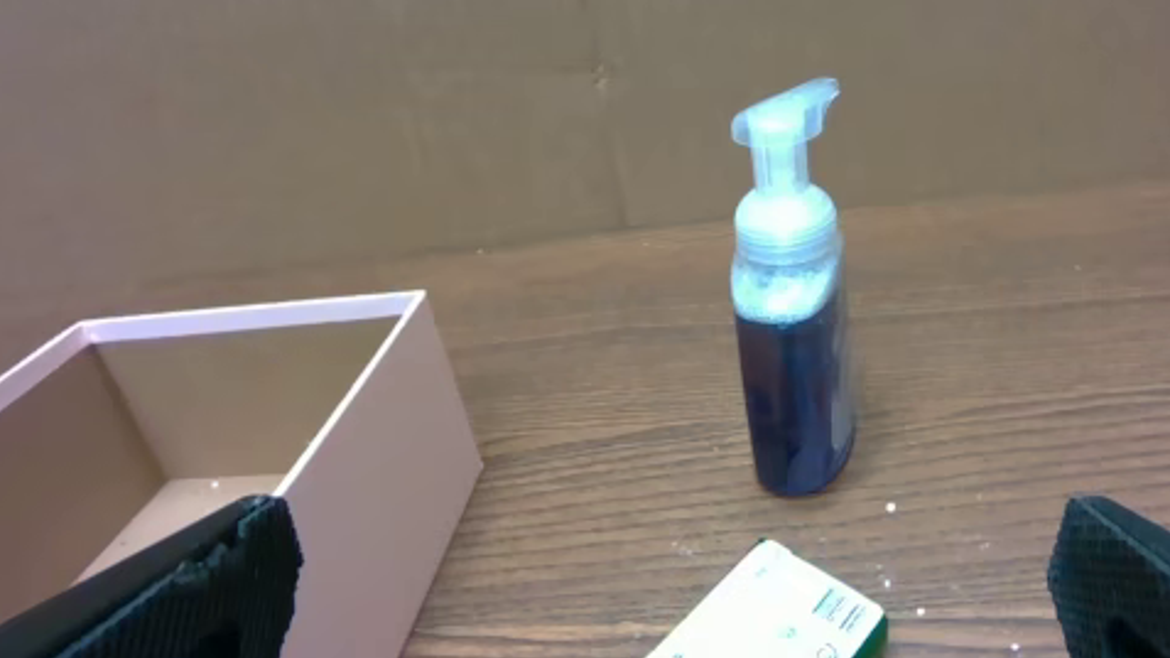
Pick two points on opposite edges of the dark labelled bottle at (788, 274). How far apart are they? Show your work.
True span ~ 17.1 cm
Opposite edges: (779, 96), (800, 493)
Apparent span = sqrt((800 - 779)**2 + (493 - 96)**2) = 398 px
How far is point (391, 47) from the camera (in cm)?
59.8
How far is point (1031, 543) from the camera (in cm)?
31.2
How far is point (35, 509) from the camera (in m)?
0.357
